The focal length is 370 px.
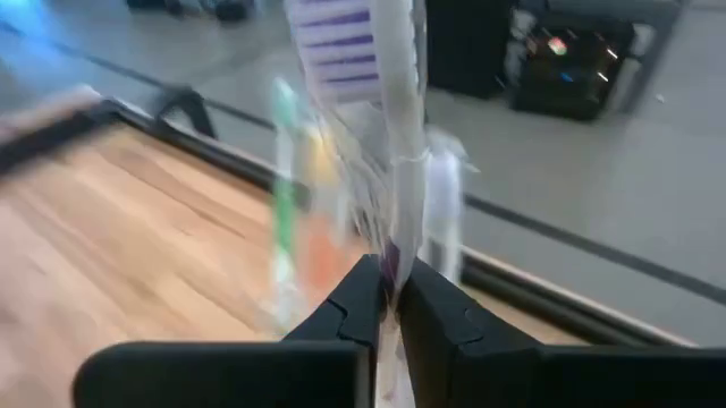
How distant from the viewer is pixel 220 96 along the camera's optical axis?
2537mm

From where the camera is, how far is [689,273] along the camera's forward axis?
131.5 cm

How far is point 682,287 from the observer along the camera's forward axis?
128.0 centimetres

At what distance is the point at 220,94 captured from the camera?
256.8 cm

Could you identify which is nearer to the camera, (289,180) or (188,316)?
(289,180)

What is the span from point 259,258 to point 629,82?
2.46 m

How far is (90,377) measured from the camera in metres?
0.04

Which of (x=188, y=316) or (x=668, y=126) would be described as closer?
(x=188, y=316)

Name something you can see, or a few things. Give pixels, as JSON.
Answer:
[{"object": "slim white toothbrush", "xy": [390, 170]}]

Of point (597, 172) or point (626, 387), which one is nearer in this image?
point (626, 387)

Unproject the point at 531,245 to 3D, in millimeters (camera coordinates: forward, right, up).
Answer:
(1458, 679, -154)

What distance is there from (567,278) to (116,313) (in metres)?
1.42

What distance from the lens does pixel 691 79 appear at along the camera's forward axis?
2.37 m

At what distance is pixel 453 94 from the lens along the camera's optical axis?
7.802 feet

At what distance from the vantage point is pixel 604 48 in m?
1.84

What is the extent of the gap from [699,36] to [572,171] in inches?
89.03

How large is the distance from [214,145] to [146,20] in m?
4.49

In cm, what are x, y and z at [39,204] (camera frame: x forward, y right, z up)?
(43.0, -37.9, 0.3)
